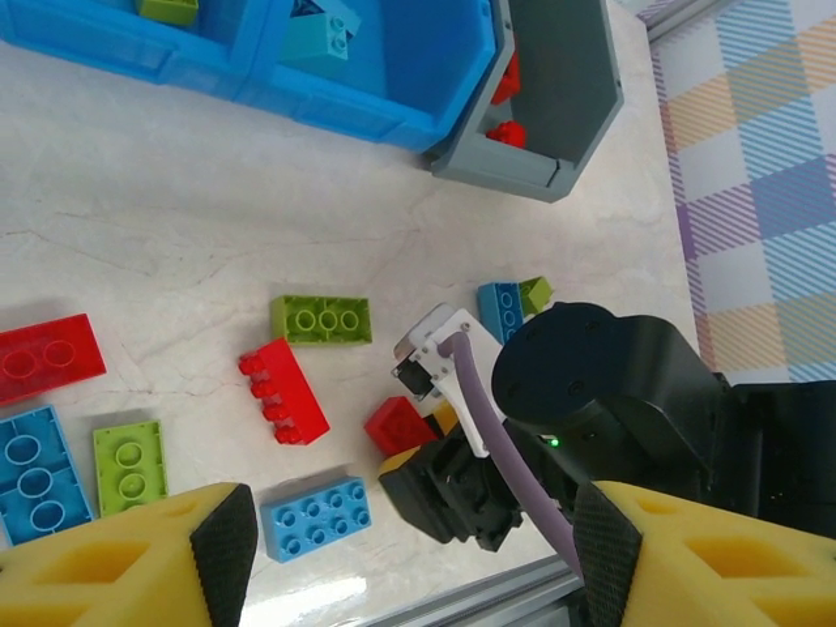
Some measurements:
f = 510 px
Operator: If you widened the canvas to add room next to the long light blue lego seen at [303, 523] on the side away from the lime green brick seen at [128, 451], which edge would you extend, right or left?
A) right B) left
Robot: A
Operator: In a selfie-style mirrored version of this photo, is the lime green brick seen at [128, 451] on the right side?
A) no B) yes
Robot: B
